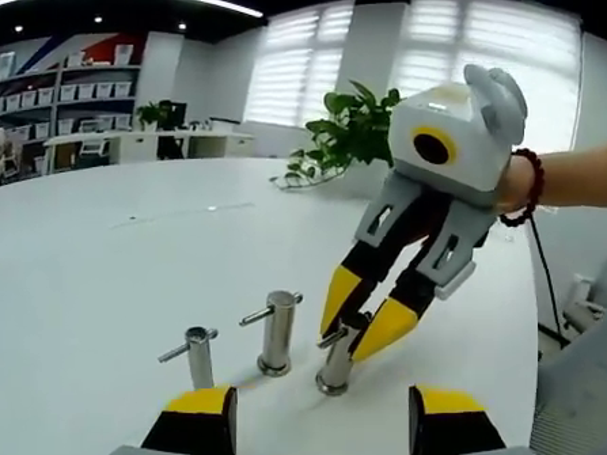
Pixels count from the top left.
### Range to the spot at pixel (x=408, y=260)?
1.5 ft

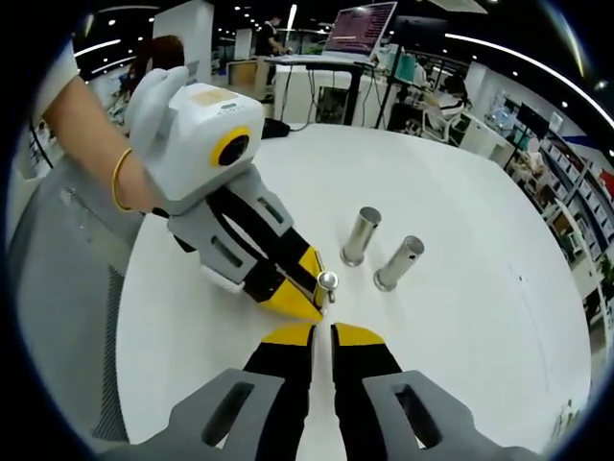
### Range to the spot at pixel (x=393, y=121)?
6.1 ft

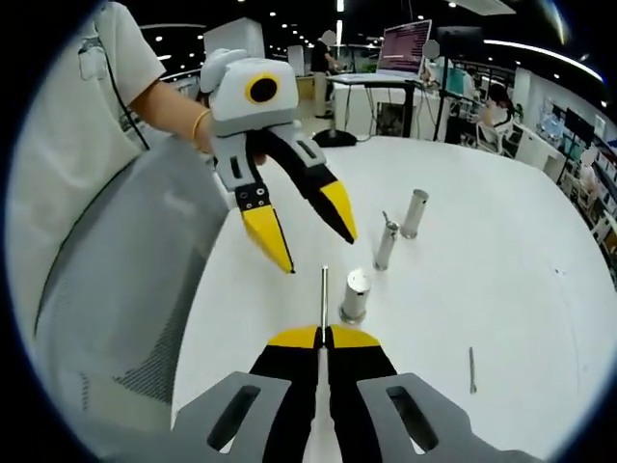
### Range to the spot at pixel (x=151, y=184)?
0.7 ft

